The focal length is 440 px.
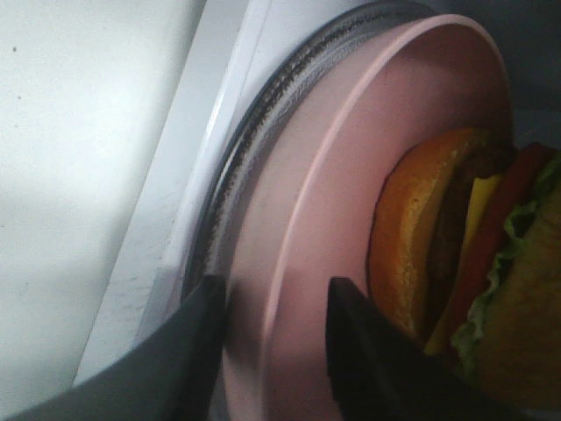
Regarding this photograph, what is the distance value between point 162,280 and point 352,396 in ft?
0.197

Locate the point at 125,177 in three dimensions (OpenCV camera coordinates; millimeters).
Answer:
(-58, -6, 164)

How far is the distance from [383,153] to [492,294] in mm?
67

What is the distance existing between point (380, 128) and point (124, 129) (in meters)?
0.099

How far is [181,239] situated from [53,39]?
7.7 cm

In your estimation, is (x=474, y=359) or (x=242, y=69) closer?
(x=242, y=69)

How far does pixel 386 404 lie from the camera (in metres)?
0.082

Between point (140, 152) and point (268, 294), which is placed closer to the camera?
point (268, 294)

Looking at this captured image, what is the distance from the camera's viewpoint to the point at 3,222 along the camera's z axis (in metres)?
0.141

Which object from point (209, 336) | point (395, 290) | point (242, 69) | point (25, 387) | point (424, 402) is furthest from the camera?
point (395, 290)

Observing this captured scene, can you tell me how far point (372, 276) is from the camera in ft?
0.622

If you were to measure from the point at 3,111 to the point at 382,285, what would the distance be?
0.151 m

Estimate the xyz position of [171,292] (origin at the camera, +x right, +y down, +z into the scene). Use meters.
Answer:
(-0.031, 0.028, 0.125)

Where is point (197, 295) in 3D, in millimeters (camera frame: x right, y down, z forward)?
(-19, 23, 100)

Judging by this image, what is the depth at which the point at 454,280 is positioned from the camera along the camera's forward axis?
0.173 meters

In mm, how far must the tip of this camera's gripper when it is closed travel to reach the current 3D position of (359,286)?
76

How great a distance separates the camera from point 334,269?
0.173 meters

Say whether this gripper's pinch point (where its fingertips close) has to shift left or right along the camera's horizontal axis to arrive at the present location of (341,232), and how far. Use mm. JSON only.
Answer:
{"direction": "right", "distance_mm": 24}

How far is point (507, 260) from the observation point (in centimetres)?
15.1

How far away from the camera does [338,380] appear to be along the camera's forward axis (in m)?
0.116

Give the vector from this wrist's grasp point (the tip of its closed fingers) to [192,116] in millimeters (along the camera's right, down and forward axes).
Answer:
(-27, -55, 13)

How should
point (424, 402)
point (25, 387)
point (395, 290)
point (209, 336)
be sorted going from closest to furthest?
point (424, 402), point (209, 336), point (25, 387), point (395, 290)

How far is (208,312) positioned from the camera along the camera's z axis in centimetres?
9.2

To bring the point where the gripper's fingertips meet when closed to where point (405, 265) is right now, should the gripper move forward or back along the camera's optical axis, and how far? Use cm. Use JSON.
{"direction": "forward", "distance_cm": 5.5}

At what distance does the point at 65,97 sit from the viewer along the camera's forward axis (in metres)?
0.146

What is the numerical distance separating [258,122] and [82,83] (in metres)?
0.064
